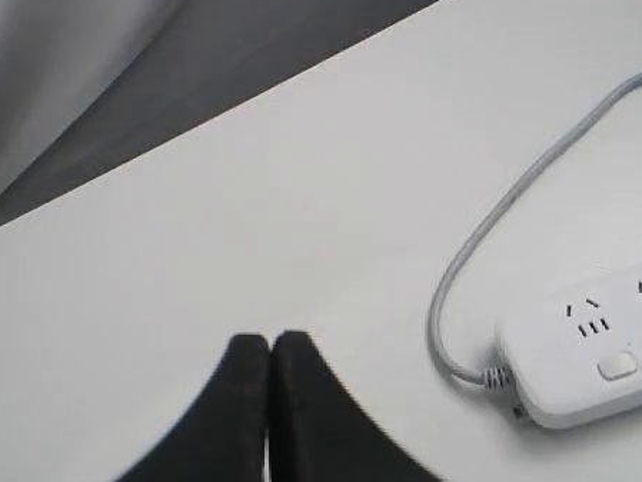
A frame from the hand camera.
Input: From where the camera is, is the surface at 509,202 the more distant one compared to the surface at 326,115? Answer in JSON.
Output: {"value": false}
Input: please estimate depth for the surface at 635,291
Give it in millimeters. Answer in JSON.
Output: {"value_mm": 443}
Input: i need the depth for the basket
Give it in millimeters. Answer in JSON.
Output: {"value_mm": null}
Input: Point to the strip. Answer in JSON.
Output: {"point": [618, 356]}
